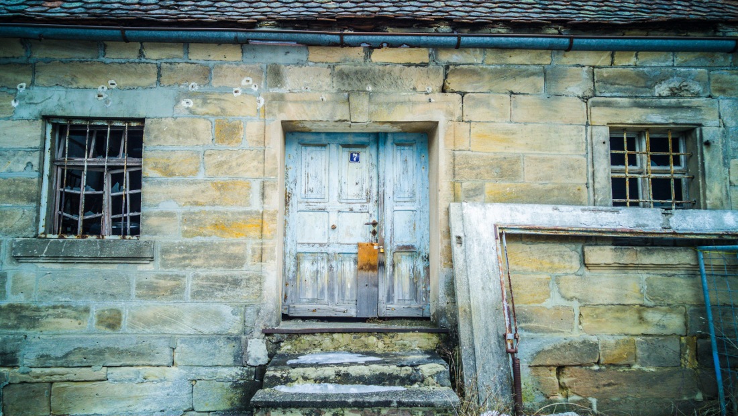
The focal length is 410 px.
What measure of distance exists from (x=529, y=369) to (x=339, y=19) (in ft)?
12.8

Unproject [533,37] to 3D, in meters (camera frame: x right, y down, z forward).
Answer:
(1.62, -1.68, 4.08)

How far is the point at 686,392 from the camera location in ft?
13.1

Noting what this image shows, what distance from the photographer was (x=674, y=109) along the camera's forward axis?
167 inches

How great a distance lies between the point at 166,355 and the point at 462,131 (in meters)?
3.61

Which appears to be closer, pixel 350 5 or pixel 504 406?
pixel 504 406

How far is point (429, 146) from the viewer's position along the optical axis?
14.7ft

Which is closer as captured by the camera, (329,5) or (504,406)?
(504,406)

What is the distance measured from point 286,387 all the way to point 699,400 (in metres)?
3.94

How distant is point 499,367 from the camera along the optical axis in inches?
144

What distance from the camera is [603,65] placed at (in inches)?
169

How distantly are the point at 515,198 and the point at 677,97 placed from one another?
201 cm

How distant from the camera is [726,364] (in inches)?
157

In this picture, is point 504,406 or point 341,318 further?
point 341,318

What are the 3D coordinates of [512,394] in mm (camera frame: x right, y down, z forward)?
(1255, 1628, 3619)

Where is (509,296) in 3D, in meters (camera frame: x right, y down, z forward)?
(1.36, 0.85, 3.98)

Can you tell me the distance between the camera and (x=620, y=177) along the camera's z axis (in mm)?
4328

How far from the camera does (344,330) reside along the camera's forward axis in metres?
4.03

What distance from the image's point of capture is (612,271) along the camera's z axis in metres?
4.11

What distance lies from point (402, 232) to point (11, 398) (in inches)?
159

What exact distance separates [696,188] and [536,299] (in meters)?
2.10
